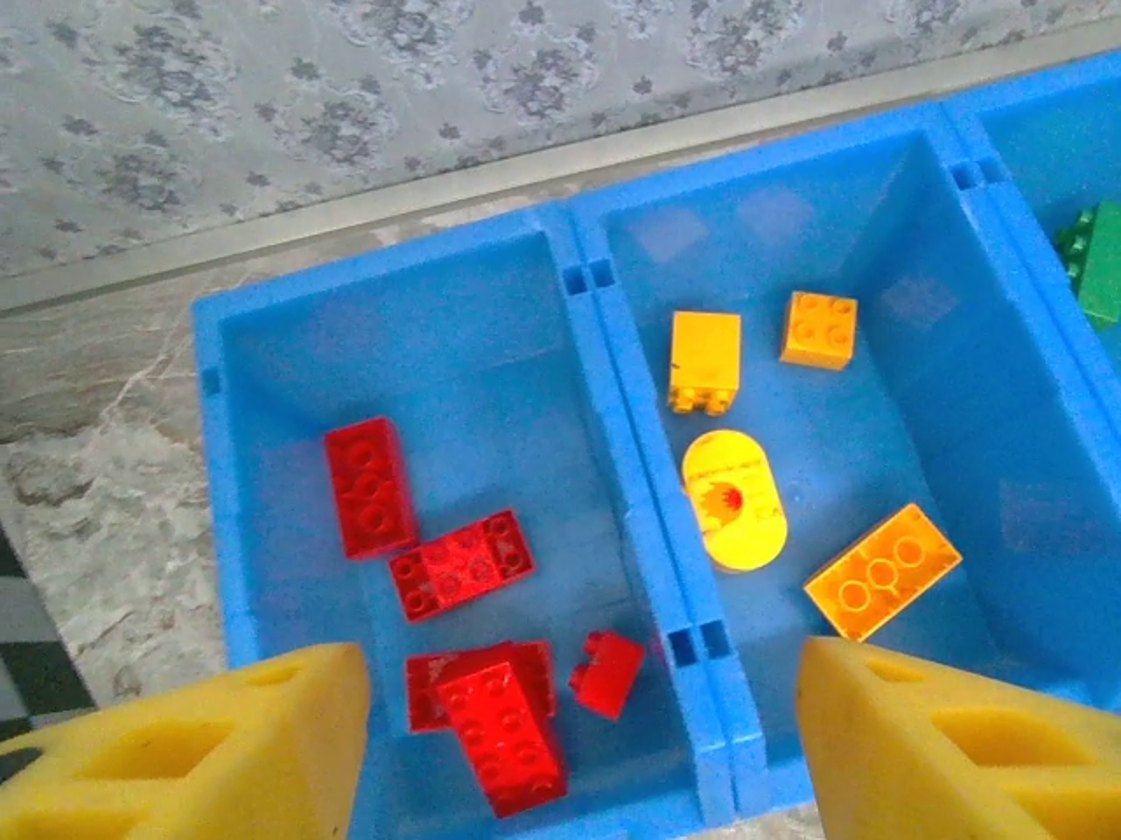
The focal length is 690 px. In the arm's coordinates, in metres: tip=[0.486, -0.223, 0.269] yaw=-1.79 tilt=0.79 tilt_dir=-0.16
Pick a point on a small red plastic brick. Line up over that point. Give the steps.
Small red plastic brick: pixel (363, 450)
Going straight down, the gripper lands at: (608, 670)
Gap right in the picture ≈ -0.120 m
Gap up in the picture ≈ 0.102 m
Picture right, in the arm's axes = (cos(yaw), sin(yaw)) = (cos(-1.79), sin(-1.79)) = (-0.217, -0.976)
Picture up, in the arm's axes = (-sin(yaw), cos(yaw)) = (0.976, -0.217)
Move = gap right × picture right + gap up × picture up = -0.120 × (-0.217, -0.976) + 0.102 × (0.976, -0.217) = (0.126, 0.095) m
New position = tip + move = (0.486, -0.223) + (0.126, 0.095) = (0.612, -0.128) m
Distance to move = √(0.126² + 0.095²) = 0.158 m
Lined up before the move (within 0.02 m)? 0.158 ≥ 0.02, so no
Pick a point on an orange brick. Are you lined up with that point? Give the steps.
Orange brick: pixel (869, 585)
Going straight down, the gripper lands at: (608, 670)
Gap right in the picture ≈ 0.115 m
Gap up in the picture ≈ 0.034 m
Picture right, in the arm's axes = (cos(yaw), sin(yaw)) = (cos(-1.79), sin(-1.79)) = (-0.217, -0.976)
Picture up, in the arm's axes = (-sin(yaw), cos(yaw)) = (0.976, -0.217)
Move = gap right × picture right + gap up × picture up = 0.115 × (-0.217, -0.976) + 0.034 × (0.976, -0.217) = (0.008, -0.120) m
New position = tip + move = (0.486, -0.223) + (0.008, -0.120) = (0.494, -0.343) m
Distance to move = √(0.008² + (-0.120)²) = 0.120 m
Lined up (within 0.02 m)? 0.120 ≥ 0.02, so no
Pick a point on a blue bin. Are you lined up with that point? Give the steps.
Blue bin: pixel (461, 333)
Going straight down, the gripper lands at: (608, 670)
Gap right in the picture ≈ -0.066 m
Gap up in the picture ≈ 0.149 m
Picture right, in the arm's axes = (cos(yaw), sin(yaw)) = (cos(-1.79), sin(-1.79)) = (-0.217, -0.976)
Picture up, in the arm's axes = (-sin(yaw), cos(yaw)) = (0.976, -0.217)
Move = gap right × picture right + gap up × picture up = -0.066 × (-0.217, -0.976) + 0.149 × (0.976, -0.217) = (0.160, 0.032) m
New position = tip + move = (0.486, -0.223) + (0.160, 0.032) = (0.646, -0.191) m
Distance to move = √(0.160² + 0.032²) = 0.163 m
Lined up (within 0.02 m)? 0.163 ≥ 0.02, so no
